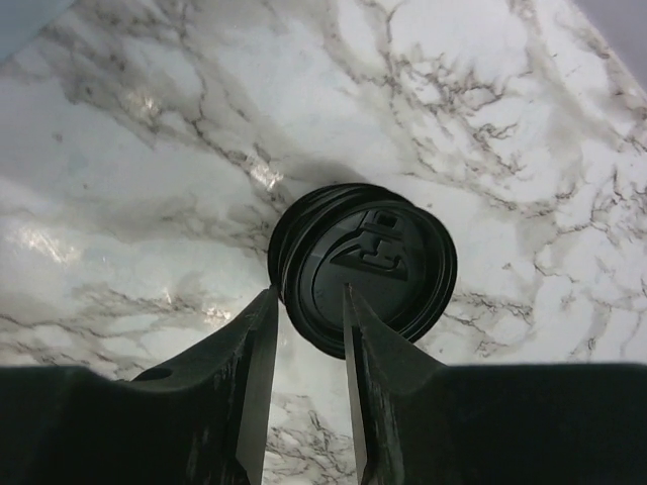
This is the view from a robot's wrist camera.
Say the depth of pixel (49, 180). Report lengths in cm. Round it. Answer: 21
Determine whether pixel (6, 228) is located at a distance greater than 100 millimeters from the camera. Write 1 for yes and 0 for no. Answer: 1
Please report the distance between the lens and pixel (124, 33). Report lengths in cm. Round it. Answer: 20
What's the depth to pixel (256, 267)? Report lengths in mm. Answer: 258
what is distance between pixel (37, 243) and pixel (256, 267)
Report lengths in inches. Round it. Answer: 5
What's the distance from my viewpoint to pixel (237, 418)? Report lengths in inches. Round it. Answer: 3
